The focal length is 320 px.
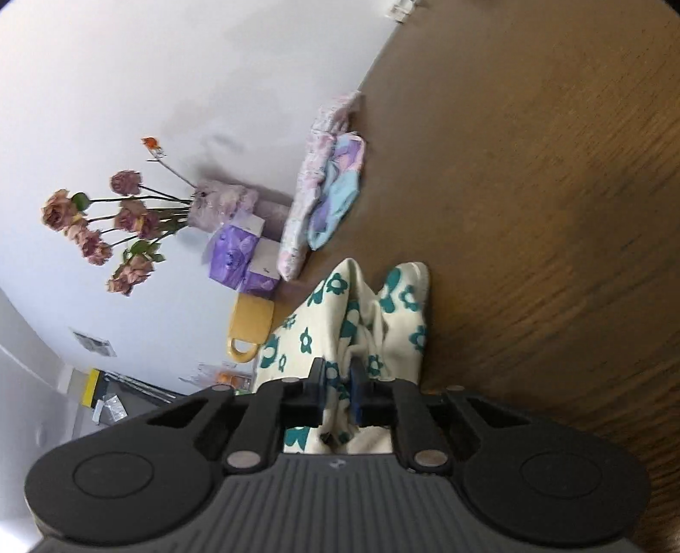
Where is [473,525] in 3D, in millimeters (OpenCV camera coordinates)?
(21, 39, 36)

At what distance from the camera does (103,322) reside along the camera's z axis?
1.495 meters

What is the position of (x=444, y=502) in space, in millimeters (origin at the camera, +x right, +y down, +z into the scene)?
(18, 38, 42)

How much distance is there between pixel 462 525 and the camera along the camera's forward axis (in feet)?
0.120

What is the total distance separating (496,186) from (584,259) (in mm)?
68

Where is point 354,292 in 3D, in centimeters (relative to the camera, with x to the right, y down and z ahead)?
(0.8, 0.8, 16.7)

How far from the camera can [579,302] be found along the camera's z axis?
8.9 centimetres

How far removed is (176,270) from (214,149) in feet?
1.854

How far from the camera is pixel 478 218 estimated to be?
0.154 meters

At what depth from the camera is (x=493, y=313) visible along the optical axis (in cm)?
12.8

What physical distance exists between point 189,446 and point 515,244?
0.453 ft

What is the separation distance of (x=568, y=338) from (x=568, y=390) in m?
0.018

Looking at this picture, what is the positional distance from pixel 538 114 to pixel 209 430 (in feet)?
0.605

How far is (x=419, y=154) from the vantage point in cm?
23.7

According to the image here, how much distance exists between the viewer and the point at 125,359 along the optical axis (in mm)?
1987

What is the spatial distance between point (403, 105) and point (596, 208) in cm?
26.4

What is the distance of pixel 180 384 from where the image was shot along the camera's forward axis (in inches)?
91.20

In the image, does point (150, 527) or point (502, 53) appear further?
point (502, 53)

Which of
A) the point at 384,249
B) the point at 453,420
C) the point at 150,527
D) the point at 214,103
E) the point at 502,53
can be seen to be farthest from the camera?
the point at 214,103

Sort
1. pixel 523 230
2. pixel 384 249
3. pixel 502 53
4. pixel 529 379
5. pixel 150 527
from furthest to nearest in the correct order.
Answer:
1. pixel 384 249
2. pixel 502 53
3. pixel 523 230
4. pixel 529 379
5. pixel 150 527

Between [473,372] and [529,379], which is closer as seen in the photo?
[529,379]

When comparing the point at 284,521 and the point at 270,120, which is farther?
the point at 270,120

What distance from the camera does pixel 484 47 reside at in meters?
0.177
